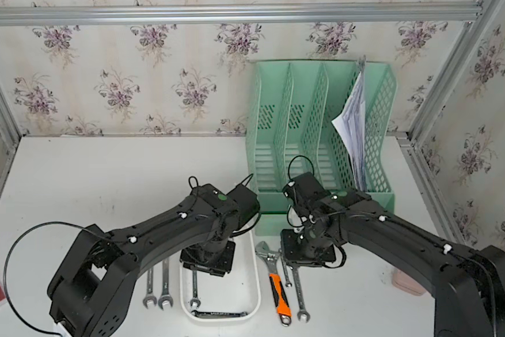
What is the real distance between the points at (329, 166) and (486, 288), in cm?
66.6
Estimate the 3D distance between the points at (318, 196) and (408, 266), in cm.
21.7
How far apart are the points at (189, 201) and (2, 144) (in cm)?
80.3
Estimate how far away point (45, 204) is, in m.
1.077
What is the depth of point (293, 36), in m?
1.045
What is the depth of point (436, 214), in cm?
109.0
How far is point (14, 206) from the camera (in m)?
1.071
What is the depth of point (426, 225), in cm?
104.8
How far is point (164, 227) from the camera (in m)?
0.588
